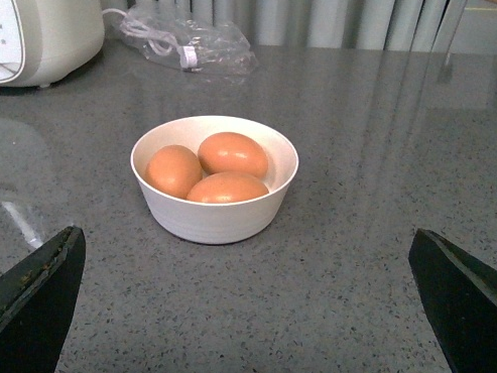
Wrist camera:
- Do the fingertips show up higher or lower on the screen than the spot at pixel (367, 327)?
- higher
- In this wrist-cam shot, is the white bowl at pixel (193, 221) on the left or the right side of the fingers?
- left
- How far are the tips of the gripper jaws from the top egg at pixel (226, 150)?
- 20.8 centimeters
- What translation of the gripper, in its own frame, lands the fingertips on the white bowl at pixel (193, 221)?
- left 1.8 centimeters / down 9.6 centimeters / forward 12.1 centimeters
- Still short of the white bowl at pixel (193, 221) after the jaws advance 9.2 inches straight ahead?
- no
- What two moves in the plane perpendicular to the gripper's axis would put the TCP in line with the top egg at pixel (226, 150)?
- right 0.5 centimeters / down 8.4 centimeters
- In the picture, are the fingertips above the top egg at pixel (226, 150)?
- no
